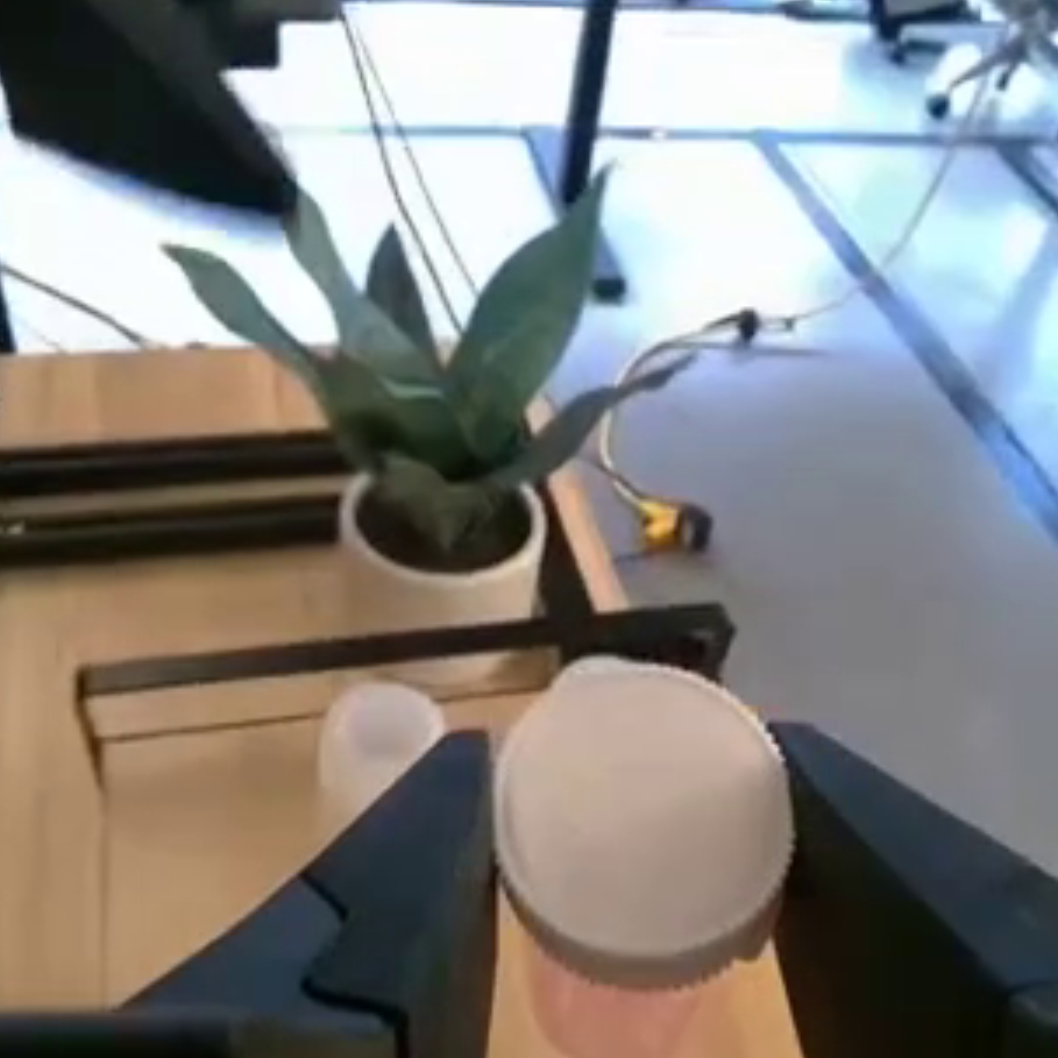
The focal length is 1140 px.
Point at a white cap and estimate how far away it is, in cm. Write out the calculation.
Pixel: (640, 804)
Opposite edges: (642, 665), (642, 986)
Size in the image = 986 - 665 = 321 px
Real size: about 2.6 cm
Depth = focal length * real size / size in the image = 1140 * 2.6 / 321 = 9.2 cm
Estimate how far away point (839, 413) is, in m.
2.309
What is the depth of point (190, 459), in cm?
63.6
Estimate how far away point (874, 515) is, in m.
2.085
